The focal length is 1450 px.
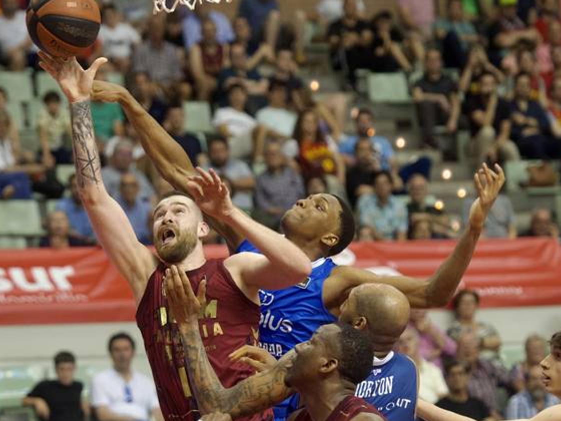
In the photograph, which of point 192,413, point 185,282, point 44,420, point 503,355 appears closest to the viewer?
point 185,282

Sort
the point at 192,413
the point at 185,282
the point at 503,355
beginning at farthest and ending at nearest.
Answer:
the point at 503,355 > the point at 192,413 > the point at 185,282

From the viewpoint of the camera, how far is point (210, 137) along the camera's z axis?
16.3 m

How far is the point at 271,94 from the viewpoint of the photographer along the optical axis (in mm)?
17234

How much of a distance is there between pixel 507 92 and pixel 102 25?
18.5ft

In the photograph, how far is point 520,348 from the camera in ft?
48.5

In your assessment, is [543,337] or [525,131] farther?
[525,131]

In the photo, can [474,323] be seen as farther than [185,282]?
Yes

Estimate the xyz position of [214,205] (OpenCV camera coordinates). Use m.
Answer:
(-0.29, -0.02, 6.30)

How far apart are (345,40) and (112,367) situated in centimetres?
727

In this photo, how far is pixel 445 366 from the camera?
13272 mm

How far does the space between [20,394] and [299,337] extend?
5959 mm

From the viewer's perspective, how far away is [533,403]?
1315cm

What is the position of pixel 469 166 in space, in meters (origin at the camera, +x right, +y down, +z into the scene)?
(2.40, -0.56, 18.45)

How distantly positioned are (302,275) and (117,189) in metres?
8.43

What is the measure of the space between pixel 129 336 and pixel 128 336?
0.04 feet

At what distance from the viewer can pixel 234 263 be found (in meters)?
6.95

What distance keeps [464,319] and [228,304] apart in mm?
7569

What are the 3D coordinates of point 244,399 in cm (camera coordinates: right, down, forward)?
(-15, 77, 596)

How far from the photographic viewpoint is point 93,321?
13602 millimetres

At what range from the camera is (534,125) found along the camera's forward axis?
18.4 m

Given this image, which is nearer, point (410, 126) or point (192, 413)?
point (192, 413)

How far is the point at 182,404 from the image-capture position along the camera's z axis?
6.85 meters
